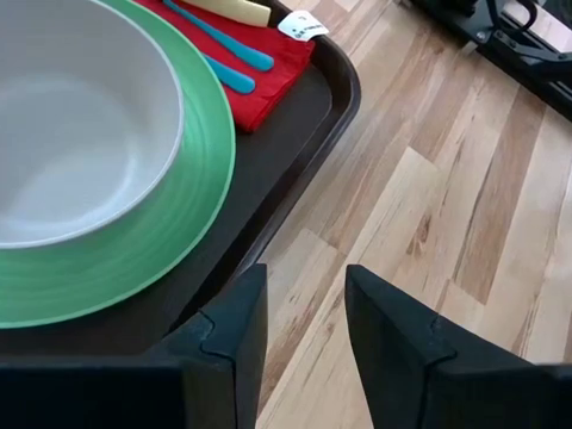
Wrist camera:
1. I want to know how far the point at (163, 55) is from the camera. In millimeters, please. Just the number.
240
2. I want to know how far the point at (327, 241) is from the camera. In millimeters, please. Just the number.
323
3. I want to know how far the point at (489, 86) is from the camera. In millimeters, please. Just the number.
476
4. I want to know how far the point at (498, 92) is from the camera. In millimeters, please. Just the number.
478
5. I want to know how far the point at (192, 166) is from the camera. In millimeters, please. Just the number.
286
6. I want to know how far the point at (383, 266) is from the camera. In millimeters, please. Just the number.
331
